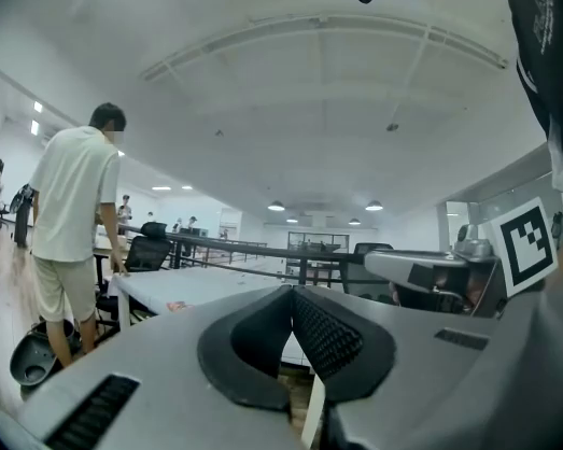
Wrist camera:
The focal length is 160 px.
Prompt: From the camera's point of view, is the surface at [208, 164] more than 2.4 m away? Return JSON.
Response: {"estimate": true}

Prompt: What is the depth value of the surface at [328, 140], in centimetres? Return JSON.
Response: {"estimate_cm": 326.4}

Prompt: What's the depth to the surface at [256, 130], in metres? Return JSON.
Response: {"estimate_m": 3.274}

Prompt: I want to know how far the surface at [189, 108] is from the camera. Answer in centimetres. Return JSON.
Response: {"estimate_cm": 260.6}

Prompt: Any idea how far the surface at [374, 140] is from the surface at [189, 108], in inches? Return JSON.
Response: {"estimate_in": 157.9}

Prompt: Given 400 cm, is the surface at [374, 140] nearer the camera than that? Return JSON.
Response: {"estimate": true}

